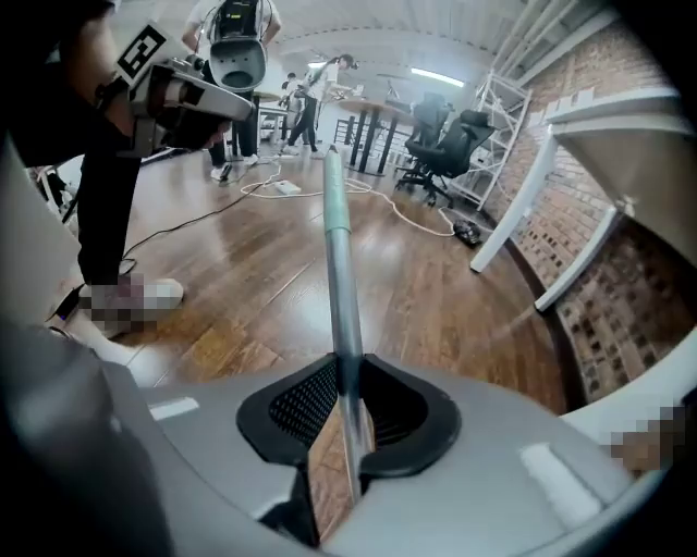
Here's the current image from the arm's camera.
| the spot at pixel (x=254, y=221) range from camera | 23.5 inches |
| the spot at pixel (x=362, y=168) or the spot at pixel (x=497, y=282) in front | the spot at pixel (x=497, y=282) |
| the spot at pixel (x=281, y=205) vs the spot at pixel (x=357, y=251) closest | the spot at pixel (x=357, y=251) |
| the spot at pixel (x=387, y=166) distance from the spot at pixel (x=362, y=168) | 53.4 inches |
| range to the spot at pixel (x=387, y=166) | 106.5 inches |
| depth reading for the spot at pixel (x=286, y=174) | 45.1 inches |
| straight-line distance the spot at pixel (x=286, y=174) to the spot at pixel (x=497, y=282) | 62.1 inches |
